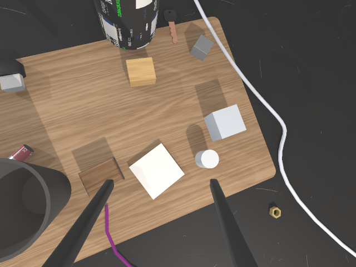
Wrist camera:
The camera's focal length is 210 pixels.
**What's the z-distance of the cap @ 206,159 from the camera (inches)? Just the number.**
10.2

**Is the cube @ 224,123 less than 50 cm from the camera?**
Yes.

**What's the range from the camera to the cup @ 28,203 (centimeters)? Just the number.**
24.0

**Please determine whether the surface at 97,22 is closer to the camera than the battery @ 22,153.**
No.

